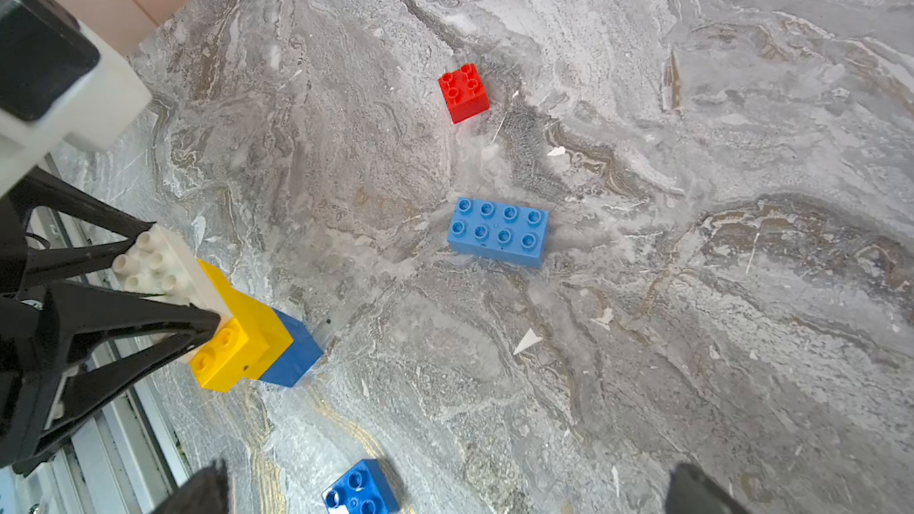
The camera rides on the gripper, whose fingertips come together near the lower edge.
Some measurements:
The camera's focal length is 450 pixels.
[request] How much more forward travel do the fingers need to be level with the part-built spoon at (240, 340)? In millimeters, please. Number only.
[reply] 124
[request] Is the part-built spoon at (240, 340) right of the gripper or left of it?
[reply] left
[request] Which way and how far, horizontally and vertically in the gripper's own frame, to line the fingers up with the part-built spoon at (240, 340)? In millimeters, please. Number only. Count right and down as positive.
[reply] -110, 62
